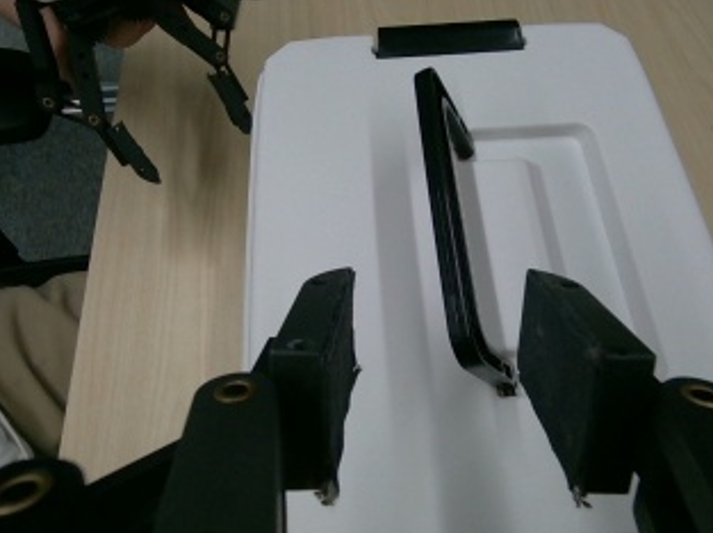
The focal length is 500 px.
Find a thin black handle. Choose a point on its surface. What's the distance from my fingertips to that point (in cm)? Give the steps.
Where the fingertips would meet: pixel (428, 299), depth ≈ 11.2 cm
Thin black handle: pixel (445, 133), depth ≈ 16.3 cm
Ahead = object depth − fingertip depth = 16.3 − 11.2 = 5.1 cm
Right of the fingertips ≈ 1.0 cm
Down from the fingertips ≈ -5.2 cm
Total distance = √(ahead² + right² + down²) = √(5.1² + 1.0² + (-5.2)²) = 7.4 cm
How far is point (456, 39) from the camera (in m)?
0.23
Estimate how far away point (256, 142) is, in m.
0.21
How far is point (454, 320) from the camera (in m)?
0.13
